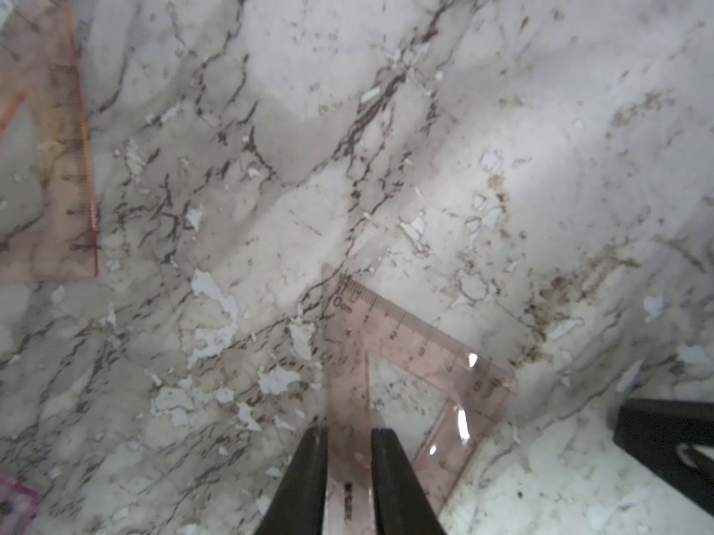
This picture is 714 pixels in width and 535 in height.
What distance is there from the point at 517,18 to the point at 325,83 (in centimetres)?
5.7

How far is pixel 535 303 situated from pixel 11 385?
169 mm

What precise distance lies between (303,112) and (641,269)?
111mm

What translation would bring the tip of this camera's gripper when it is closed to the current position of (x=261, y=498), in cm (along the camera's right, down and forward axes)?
(-2.8, 1.9, 0.2)

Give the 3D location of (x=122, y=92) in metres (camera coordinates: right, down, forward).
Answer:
(-0.070, -0.049, 0.088)

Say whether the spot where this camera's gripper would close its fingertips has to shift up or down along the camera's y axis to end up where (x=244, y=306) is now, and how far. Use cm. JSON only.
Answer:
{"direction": "up", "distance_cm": 4.1}

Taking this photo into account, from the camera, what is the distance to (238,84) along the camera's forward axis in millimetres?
88

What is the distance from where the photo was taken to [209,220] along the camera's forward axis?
9.1 centimetres

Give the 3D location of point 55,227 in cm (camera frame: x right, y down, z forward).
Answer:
(-9.4, -1.2, 9.0)

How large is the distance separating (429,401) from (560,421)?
42 mm

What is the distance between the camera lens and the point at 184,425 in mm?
95

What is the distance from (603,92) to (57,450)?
0.200 metres

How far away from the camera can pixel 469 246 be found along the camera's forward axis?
92mm

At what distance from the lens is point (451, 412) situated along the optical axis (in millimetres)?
95

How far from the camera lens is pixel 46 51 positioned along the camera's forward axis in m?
0.086

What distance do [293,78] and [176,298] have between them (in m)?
0.072

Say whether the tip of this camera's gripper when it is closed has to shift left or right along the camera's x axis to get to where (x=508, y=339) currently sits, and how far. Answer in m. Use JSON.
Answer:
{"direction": "right", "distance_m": 0.050}

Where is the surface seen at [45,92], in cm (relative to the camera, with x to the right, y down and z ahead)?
(-9.3, -4.9, 8.7)

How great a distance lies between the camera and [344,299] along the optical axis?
93mm

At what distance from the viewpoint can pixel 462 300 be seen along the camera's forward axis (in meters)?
0.093

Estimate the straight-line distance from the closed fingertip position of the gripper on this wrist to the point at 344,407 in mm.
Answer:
10

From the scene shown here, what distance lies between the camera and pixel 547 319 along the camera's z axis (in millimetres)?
94
